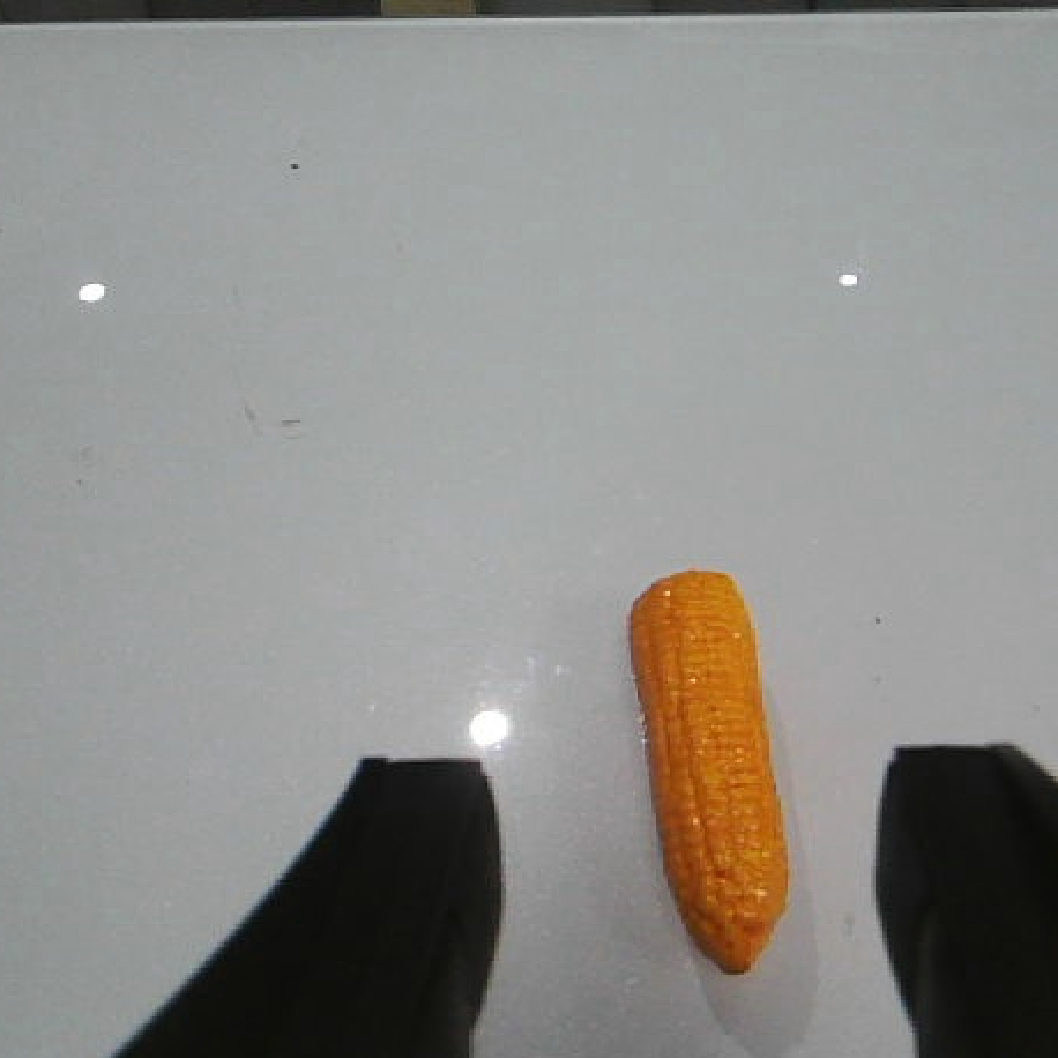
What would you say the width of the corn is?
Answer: 3.7 centimeters
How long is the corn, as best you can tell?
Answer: 13.1 centimeters
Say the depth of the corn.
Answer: 37.8 centimeters
